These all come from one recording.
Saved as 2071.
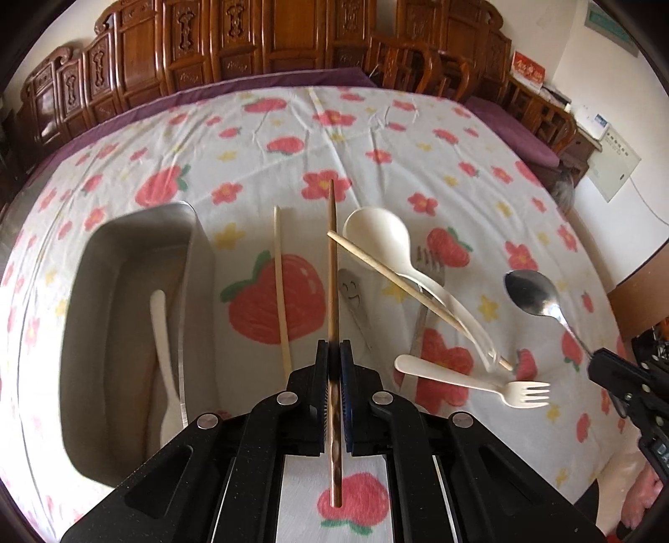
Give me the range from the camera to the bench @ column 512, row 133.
It's about 664 millimeters away.

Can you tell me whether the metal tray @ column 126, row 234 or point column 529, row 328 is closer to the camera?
That would be the metal tray @ column 126, row 234.

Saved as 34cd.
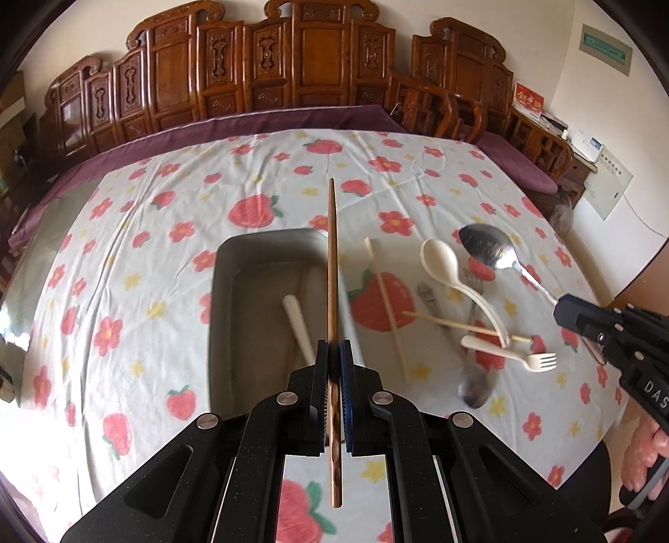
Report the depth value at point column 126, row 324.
I'd say 239 millimeters.

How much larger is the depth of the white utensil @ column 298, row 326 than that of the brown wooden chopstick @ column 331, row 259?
That's about 98 millimeters.

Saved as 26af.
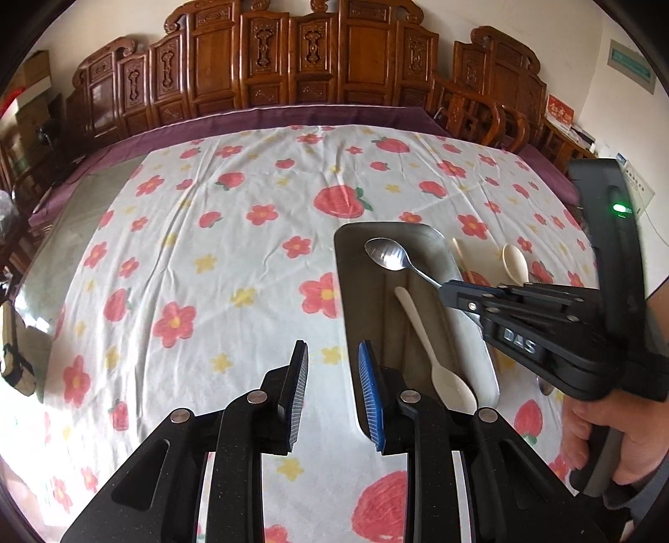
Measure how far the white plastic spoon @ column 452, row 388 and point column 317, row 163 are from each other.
The distance is about 403 millimeters.

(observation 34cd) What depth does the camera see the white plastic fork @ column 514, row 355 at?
Maybe 250 millimeters.

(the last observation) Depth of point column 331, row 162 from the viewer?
426 millimeters from the camera.

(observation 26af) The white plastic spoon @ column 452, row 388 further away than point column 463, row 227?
No

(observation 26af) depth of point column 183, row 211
Around 341 millimeters.

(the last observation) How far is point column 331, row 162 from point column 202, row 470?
Around 463 millimeters.

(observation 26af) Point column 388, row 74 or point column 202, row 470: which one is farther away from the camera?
Point column 388, row 74 is further away.

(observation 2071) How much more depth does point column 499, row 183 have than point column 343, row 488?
That's about 182 millimeters.

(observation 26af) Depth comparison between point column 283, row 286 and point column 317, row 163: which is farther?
Farther: point column 317, row 163

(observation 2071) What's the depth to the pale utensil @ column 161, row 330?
It's about 164 millimeters away.

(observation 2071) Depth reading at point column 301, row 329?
Close to 188 millimeters.

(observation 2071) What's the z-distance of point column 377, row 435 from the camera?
I'd say 68 millimeters.

